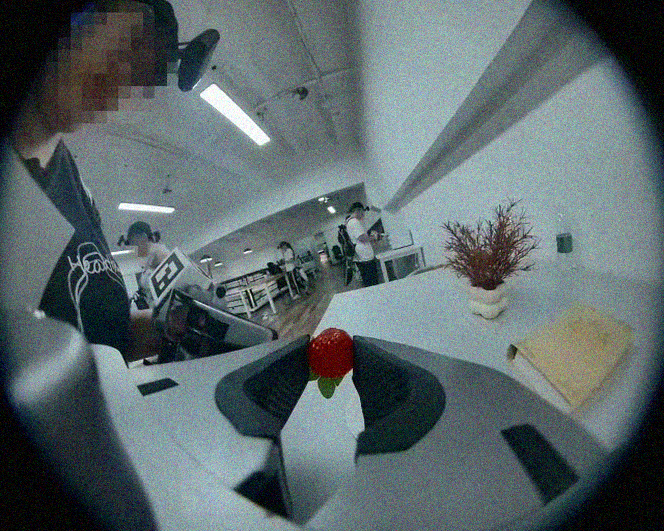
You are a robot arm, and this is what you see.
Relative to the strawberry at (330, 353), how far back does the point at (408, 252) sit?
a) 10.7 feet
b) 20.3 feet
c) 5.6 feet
c) 5.6 feet
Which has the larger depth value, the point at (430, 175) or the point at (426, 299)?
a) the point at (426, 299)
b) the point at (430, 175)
b) the point at (430, 175)
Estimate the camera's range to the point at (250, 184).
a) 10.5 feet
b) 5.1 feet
a) 10.5 feet
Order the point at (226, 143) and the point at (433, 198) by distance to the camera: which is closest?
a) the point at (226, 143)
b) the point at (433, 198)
b) the point at (433, 198)
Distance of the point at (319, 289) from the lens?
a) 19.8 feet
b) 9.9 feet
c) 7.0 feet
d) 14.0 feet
d) 14.0 feet
